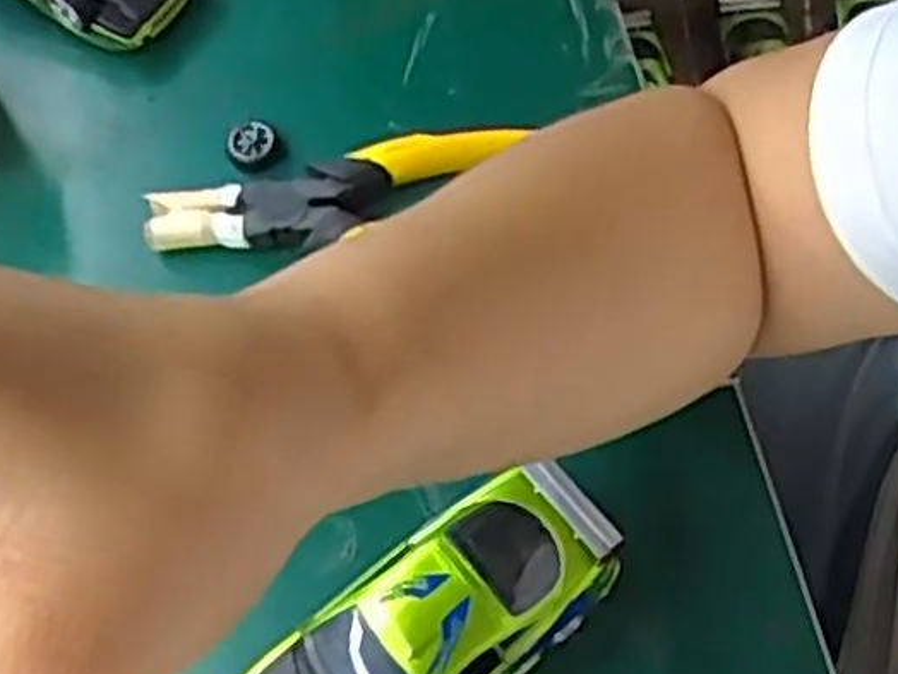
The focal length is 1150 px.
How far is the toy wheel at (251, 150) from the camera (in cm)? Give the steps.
Endpoints: (225, 147), (284, 147)
Actual size ≈ 2.2 cm
Size in pixels = 284 − 225 = 59 px
Distance = focal length × actual size ÷ size in pixels = 1150 × 2.2 ÷ 59 = 42.9 cm
